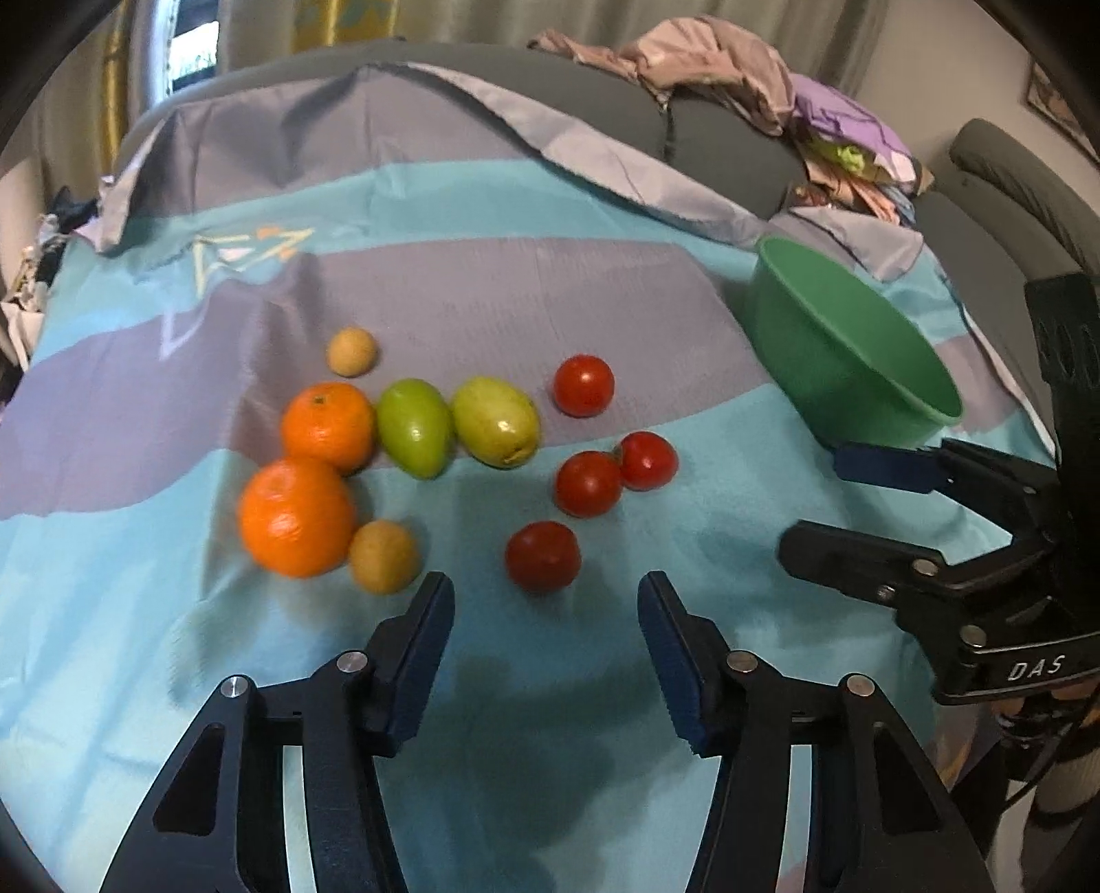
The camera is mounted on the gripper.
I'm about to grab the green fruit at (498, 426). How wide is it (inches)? 1.7 in
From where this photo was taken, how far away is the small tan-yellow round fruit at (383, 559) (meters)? 0.138 m
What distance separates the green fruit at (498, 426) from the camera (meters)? 0.173 m
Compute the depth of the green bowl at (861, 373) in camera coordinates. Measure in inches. 7.2 in
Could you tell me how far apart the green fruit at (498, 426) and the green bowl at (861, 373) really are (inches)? 7.7 in
